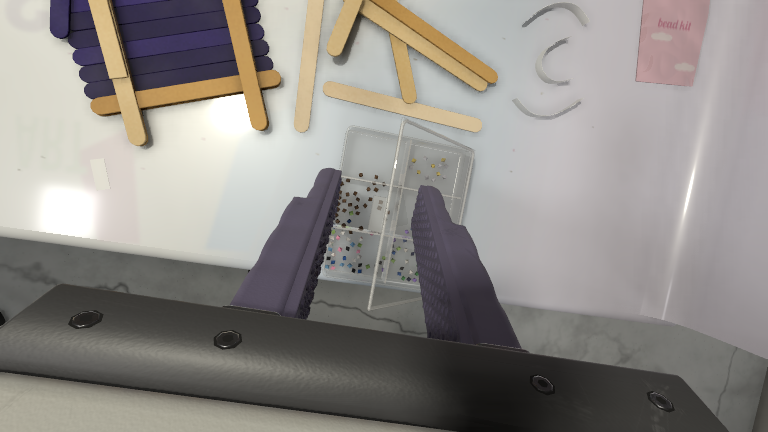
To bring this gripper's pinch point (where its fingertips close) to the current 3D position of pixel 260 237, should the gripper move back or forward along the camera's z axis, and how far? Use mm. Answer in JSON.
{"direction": "forward", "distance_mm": 54}

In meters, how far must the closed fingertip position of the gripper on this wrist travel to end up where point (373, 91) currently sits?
0.094

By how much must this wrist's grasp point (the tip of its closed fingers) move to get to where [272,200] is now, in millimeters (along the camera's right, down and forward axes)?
(-71, -1, 53)

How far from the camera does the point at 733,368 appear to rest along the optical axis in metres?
1.241

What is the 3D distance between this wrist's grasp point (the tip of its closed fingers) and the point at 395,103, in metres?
0.089

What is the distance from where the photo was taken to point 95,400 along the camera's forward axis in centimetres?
5.4

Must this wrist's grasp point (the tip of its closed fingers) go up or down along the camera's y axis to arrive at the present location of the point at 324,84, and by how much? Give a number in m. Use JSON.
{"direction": "up", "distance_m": 0.077}

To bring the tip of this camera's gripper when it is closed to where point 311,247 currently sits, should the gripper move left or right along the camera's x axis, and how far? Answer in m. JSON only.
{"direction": "left", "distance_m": 0.020}

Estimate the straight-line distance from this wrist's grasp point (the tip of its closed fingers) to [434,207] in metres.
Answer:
0.041

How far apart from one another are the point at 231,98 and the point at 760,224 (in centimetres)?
35.8

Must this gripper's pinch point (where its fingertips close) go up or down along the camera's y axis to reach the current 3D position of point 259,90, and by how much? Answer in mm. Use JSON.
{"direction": "up", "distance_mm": 69}

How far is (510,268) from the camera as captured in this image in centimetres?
29.2

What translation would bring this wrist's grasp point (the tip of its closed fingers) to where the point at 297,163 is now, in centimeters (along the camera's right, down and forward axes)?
(-5.4, -2.6, 5.4)

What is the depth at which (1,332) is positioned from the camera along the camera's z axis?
0.062 meters

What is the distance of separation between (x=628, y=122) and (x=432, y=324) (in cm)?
26.2

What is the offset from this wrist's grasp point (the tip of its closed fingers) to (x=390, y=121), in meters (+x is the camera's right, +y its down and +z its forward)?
(0.008, -0.056, 0.061)

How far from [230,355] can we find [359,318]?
100.6 cm

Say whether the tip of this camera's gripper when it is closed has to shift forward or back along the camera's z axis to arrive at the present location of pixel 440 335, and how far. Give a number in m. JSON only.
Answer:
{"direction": "back", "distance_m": 0.093}

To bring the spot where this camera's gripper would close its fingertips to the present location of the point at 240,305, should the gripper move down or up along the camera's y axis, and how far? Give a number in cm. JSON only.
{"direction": "down", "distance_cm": 3.1}

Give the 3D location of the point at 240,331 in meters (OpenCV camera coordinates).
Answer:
(-0.026, 0.021, 0.072)
